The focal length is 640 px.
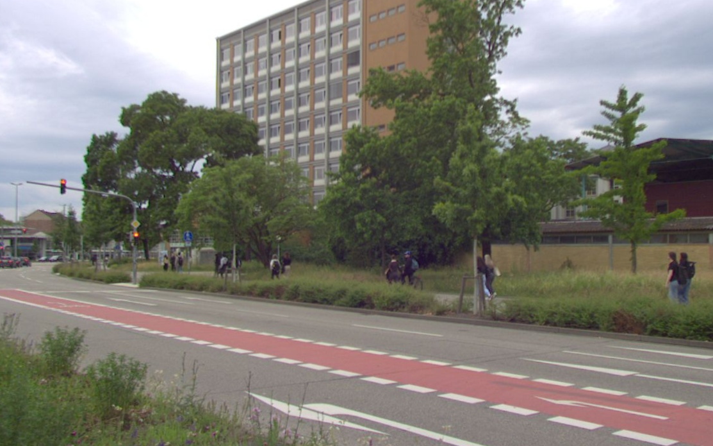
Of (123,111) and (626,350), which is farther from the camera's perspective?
(123,111)

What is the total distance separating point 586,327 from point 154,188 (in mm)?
62555

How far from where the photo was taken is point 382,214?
101 feet

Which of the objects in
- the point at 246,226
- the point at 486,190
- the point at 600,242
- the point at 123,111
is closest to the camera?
the point at 486,190

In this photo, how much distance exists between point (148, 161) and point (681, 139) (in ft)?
168

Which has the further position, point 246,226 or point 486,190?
point 246,226

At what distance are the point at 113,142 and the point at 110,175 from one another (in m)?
5.99

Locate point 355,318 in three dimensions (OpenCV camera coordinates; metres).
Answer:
(-0.04, 2.71, 18.56)

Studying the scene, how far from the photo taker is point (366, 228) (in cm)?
2953

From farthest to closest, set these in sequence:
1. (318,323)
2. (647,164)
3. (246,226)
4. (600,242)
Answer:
(600,242), (246,226), (647,164), (318,323)

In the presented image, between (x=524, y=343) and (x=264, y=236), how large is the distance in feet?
118

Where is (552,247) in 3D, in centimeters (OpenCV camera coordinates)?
(1194, 143, 3871)

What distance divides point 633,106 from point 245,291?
685 inches

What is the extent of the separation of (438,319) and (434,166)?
12.1 meters

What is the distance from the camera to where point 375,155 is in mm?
32264

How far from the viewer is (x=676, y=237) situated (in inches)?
1519

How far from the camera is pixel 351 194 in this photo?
1171 inches

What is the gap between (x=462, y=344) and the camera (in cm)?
1264

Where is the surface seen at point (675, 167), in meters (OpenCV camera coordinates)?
(30.14, -5.10, 60.05)

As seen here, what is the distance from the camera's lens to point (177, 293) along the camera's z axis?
31.1m

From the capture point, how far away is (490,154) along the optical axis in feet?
61.1

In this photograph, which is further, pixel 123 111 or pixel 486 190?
pixel 123 111

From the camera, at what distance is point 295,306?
76.7 ft
